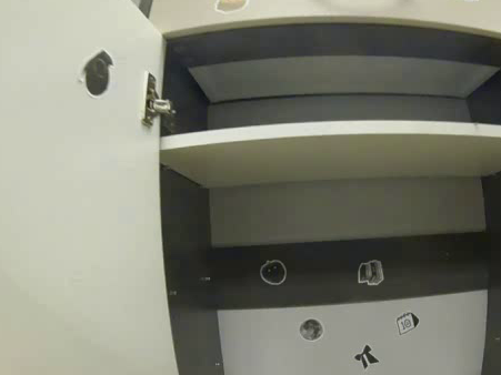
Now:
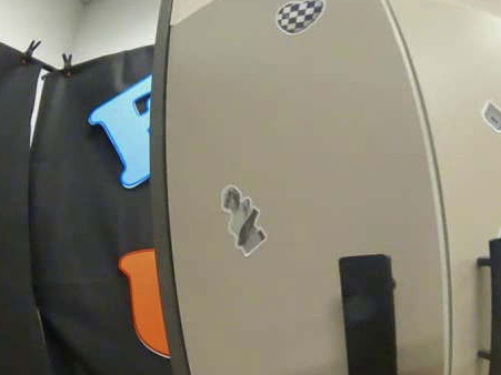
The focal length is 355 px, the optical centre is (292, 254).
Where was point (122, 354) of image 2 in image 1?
hidden
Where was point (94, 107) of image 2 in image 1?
hidden
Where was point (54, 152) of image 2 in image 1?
hidden
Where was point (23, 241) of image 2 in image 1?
hidden
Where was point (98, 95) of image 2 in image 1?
hidden
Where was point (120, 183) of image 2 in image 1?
hidden
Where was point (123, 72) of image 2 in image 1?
hidden
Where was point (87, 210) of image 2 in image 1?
hidden
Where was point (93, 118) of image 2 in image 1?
hidden
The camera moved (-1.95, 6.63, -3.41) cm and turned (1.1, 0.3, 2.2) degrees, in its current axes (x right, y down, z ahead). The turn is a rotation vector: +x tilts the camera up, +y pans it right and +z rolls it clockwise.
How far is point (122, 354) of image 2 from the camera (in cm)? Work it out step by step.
In image 1: hidden, so can't triangulate
Depth ≈ 79.3 cm
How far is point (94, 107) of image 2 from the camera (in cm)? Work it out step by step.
In image 1: hidden, so can't triangulate
Depth ≈ 81.9 cm
